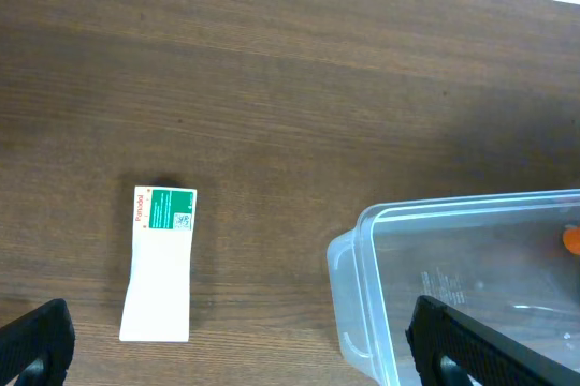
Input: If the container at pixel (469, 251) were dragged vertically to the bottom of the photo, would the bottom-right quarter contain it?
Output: yes
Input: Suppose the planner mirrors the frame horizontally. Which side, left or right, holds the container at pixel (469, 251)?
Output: left
